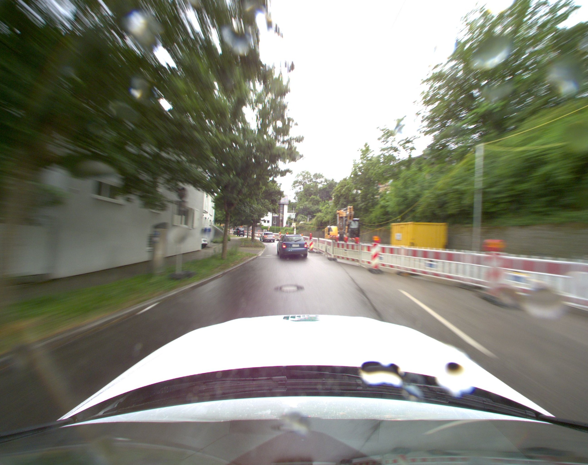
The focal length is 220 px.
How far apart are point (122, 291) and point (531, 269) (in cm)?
975

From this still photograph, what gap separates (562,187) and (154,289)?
45.8 feet

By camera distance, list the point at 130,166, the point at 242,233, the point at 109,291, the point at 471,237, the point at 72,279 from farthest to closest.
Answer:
1. the point at 242,233
2. the point at 471,237
3. the point at 72,279
4. the point at 109,291
5. the point at 130,166

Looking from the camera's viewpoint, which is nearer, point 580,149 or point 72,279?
point 72,279

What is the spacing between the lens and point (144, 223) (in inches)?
388

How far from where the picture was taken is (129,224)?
9.04 metres

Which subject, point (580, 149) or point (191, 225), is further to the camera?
point (191, 225)

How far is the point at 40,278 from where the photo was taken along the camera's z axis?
6.18m

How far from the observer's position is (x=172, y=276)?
6.58 meters

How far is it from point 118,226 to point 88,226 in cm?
117

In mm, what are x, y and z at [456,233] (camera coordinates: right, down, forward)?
(9433, 157, 13120)

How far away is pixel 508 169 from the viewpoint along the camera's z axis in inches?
371

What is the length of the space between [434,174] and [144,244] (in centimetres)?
1805

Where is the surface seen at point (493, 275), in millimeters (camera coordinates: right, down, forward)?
(4725, 1049, 5313)

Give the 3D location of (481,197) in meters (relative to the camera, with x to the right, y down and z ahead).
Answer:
(9.04, -1.63, 10.84)

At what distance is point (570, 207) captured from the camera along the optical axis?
7.93 metres

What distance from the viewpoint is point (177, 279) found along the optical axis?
21.0ft

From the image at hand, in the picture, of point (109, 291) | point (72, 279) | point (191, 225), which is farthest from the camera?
point (191, 225)

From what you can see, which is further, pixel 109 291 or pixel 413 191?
pixel 413 191

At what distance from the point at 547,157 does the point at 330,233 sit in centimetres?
1355

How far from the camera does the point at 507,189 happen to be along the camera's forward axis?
9.78 m

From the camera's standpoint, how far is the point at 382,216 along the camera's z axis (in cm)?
2267

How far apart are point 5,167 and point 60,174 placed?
1898 mm
